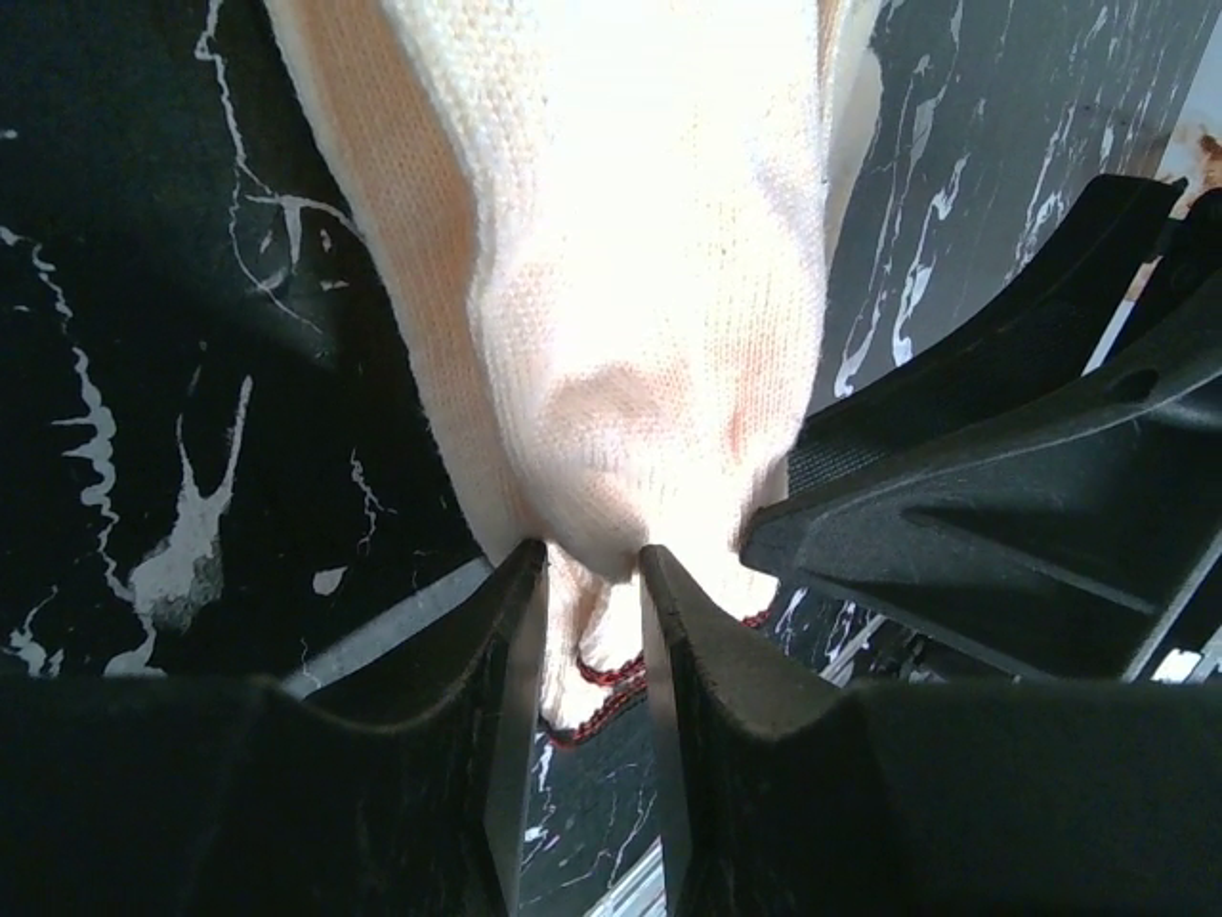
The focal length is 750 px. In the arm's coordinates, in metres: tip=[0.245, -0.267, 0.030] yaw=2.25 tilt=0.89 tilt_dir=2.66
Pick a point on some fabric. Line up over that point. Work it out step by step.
Fabric: at (596, 191)
Spot straight below the gripper: (592, 559)
Error right in the image: about 0.002 m
Error up in the image: about 0.070 m
Image right, in the arm's axes = (cos(yaw), sin(yaw)) = (cos(2.25), sin(2.25)) = (-0.628, 0.778)
Image up, in the arm's axes = (-sin(yaw), cos(yaw)) = (-0.778, -0.628)
Move = error right * image right + error up * image up = 0.002 * (-0.628, 0.778) + 0.070 * (-0.778, -0.628) = (-0.056, -0.042) m
Target = tip + move = (0.245, -0.267) + (-0.056, -0.042) = (0.189, -0.309) m
Length of the move = sqrt((-0.056)^2 + (-0.042)^2) = 0.070 m
Already lined up (within 0.02 m)? 0.070 >= 0.02, so no
